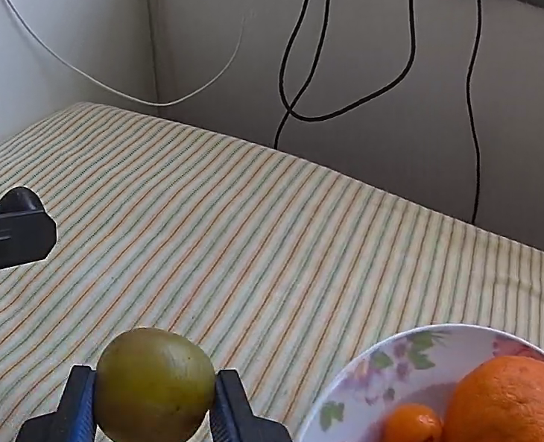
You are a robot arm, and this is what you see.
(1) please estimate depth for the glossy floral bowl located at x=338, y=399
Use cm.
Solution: 17.5 centimeters
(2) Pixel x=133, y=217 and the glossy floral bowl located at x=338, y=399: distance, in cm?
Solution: 18.7 centimeters
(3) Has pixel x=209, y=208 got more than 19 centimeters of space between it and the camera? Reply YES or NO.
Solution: YES
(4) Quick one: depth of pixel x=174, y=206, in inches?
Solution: 12.1 inches
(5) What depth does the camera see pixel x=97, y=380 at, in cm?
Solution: 10.3 centimeters
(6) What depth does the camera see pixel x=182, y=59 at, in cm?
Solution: 52.5 centimeters
